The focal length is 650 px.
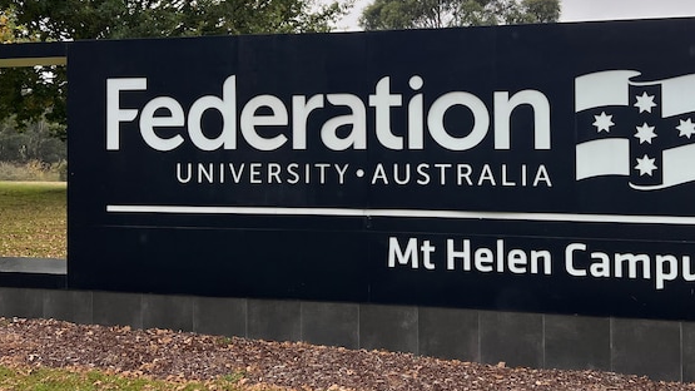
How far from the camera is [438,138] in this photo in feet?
19.7

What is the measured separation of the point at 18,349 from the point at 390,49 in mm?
4523

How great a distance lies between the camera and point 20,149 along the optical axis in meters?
54.1

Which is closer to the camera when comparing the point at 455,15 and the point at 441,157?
the point at 441,157

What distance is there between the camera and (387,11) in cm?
5245

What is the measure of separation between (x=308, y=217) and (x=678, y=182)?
3377 mm

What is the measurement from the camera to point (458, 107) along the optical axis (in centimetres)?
597

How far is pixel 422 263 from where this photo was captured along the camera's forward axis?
6.09 meters

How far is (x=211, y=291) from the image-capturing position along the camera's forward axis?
682 cm

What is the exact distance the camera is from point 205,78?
6.76 meters

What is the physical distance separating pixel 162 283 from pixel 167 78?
2130 millimetres

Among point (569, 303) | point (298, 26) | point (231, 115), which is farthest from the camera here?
point (298, 26)

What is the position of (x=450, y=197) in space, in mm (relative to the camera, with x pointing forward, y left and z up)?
(5981, -952, -17)

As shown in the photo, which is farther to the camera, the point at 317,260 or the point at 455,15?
the point at 455,15

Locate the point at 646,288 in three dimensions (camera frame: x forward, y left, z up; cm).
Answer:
(543, -256, -80)

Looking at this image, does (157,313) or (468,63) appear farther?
(157,313)

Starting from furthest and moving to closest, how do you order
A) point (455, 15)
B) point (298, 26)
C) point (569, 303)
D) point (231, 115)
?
1. point (455, 15)
2. point (298, 26)
3. point (231, 115)
4. point (569, 303)

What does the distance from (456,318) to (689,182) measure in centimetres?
235

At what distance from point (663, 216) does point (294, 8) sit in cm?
1630

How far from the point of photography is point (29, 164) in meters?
46.8

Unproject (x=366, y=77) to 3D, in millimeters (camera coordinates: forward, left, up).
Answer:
(6245, -185, 1130)

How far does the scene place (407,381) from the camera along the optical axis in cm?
544

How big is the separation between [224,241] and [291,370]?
163 centimetres
